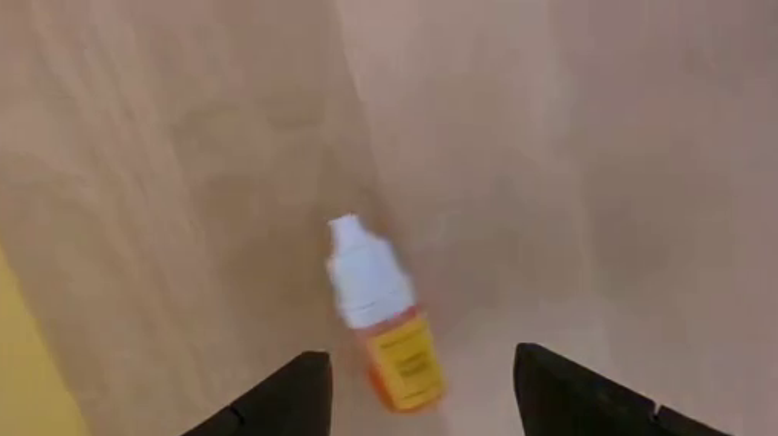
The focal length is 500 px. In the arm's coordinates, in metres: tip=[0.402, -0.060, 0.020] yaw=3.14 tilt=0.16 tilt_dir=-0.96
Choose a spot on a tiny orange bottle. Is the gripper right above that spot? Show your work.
Tiny orange bottle: at (380, 311)
Spot straight below the gripper: (425, 354)
Gap right in the image ≈ -0.010 m
Gap up in the image ≈ 0.010 m
Image right, in the arm's axes = (cos(yaw), sin(yaw)) = (cos(3.14), sin(3.14)) = (-1.000, 0.002)
Image up, in the arm's axes = (-sin(yaw), cos(yaw)) = (-0.002, -1.000)
Move = gap right × image right + gap up × image up = -0.010 × (-1.000, 0.002) + 0.010 × (-0.002, -1.000) = (0.010, -0.010) m
Target = tip + move = (0.402, -0.060) + (0.010, -0.010) = (0.412, -0.070) m
Distance to move = √(0.010² + (-0.010)²) = 0.014 m
Lined up (within 0.02 m)? 0.014 < 0.02, so yes
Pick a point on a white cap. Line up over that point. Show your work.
White cap: at (369, 280)
Spot straight below the gripper: (425, 354)
Gap right in the image ≈ -0.013 m
Gap up in the image ≈ 0.017 m
Image right, in the arm's axes = (cos(yaw), sin(yaw)) = (cos(3.14), sin(3.14)) = (-1.000, 0.002)
Image up, in the arm's axes = (-sin(yaw), cos(yaw)) = (-0.002, -1.000)
Move = gap right × image right + gap up × image up = -0.013 × (-1.000, 0.002) + 0.017 × (-0.002, -1.000) = (0.013, -0.017) m
Target = tip + move = (0.402, -0.060) + (0.013, -0.017) = (0.415, -0.077) m
Distance to move = √(0.013² + (-0.017)²) = 0.021 m
Lined up before moving (within 0.02 m)? 0.021 ≥ 0.02, so no
